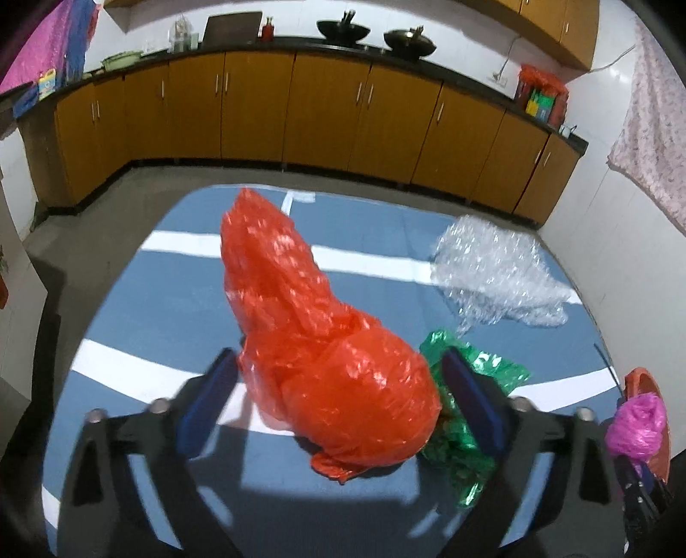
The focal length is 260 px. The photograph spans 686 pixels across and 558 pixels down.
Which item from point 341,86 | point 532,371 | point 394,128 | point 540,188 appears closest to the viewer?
point 532,371

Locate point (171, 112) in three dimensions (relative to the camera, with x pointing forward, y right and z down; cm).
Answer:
(107.3, -101.2, -100.4)

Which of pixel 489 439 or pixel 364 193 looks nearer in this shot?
pixel 489 439

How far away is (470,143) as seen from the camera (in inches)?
48.93

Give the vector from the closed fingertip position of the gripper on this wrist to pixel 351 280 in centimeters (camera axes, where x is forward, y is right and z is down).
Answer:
(9.7, 0.8, -3.6)

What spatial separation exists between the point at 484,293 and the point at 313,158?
138.4cm

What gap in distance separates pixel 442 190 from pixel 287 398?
5.424 feet

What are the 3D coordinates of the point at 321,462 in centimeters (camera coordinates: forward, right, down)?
(11.5, -1.1, 9.5)

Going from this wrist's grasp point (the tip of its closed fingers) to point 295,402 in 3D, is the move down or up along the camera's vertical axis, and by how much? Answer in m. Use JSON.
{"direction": "down", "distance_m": 0.019}

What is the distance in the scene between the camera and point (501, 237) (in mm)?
278

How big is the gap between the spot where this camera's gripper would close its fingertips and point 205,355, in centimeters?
9.8

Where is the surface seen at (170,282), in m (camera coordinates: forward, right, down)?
(0.192, -0.147, 0.000)

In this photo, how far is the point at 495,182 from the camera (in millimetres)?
1403

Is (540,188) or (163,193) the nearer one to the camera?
(163,193)

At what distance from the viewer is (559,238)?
4.641 feet

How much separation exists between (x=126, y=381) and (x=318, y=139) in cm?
144.5

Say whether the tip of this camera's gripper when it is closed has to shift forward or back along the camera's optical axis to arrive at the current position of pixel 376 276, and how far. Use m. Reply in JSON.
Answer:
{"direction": "forward", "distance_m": 0.107}

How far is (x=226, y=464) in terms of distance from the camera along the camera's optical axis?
11.3 centimetres

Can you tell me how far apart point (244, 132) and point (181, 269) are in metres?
1.39

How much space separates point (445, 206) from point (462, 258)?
58.12 inches

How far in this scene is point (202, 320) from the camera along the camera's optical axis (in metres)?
0.17

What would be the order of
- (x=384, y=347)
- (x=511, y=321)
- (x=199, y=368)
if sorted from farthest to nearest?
(x=511, y=321) > (x=199, y=368) > (x=384, y=347)

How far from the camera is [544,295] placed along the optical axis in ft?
0.82

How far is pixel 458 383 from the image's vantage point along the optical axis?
9.2 centimetres

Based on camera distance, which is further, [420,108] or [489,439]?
[420,108]

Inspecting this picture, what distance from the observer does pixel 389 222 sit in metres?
0.30

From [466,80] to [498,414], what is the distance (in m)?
2.14
